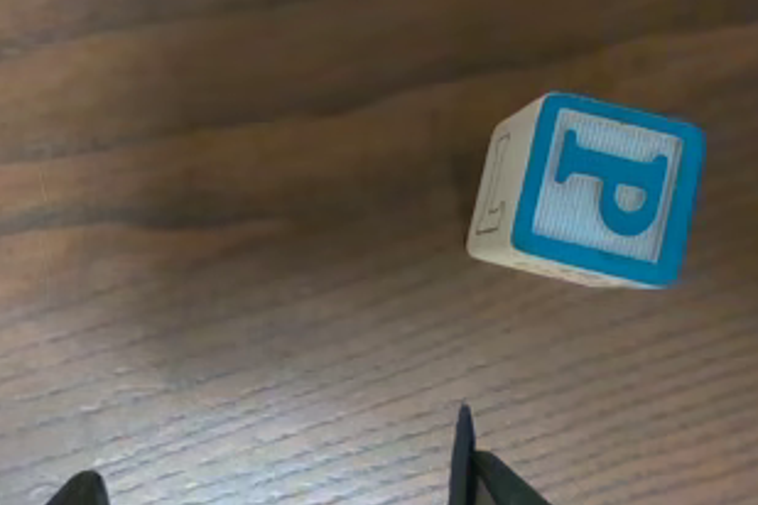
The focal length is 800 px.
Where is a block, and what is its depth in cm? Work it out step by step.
Pixel: (594, 163)
Edges: (568, 278), (609, 104)
Apparent size = sqrt((609 - 568)**2 + (278 - 104)**2) = 179 px
Physical size ~ 3.1 cm
Distance from the camera = focal length * physical size / apparent size = 800 * 3.1 / 179 = 13.9 cm
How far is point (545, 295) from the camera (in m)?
0.17
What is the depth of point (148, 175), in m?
0.17
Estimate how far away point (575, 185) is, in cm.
13.8
